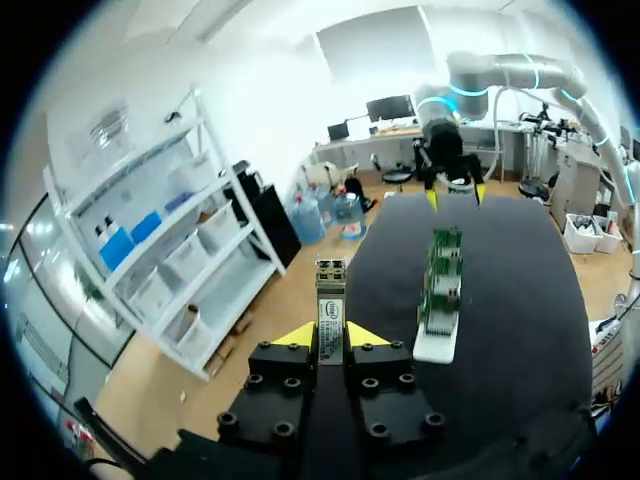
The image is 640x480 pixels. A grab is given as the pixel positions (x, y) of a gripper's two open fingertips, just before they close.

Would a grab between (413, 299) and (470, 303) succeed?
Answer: Yes

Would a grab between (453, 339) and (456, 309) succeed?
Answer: No

